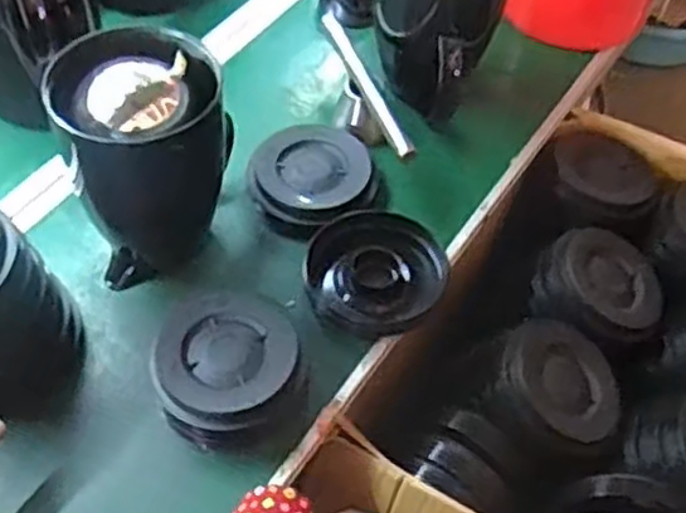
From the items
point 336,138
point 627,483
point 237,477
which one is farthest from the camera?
point 336,138

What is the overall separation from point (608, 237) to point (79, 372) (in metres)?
0.517

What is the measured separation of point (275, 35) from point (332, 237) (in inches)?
12.94

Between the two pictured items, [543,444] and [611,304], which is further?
[611,304]

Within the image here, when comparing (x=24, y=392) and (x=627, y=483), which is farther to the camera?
(x=627, y=483)

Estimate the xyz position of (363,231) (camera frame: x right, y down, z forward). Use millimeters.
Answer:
(18, -22, 745)

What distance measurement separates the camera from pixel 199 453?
2.046 ft

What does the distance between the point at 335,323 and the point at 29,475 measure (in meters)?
0.270

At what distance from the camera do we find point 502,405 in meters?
0.725

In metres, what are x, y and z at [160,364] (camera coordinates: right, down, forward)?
(-0.140, 0.082, 0.627)

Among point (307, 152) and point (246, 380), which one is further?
point (307, 152)

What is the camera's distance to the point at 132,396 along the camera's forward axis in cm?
65.2

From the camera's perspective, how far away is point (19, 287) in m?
0.610

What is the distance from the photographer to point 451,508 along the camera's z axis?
2.145 ft

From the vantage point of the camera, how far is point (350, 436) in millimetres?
673

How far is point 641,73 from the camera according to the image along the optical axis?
2.068 meters

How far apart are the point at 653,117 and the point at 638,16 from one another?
3.817 ft

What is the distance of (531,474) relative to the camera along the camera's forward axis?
703 mm

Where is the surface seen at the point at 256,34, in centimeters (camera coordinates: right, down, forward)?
(-10.0, -25.6, 95.2)

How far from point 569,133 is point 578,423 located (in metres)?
0.329

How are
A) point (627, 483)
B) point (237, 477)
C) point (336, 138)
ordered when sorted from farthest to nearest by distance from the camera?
point (336, 138) > point (627, 483) > point (237, 477)

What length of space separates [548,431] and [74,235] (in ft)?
1.481

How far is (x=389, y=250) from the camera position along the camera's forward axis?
73.5 centimetres
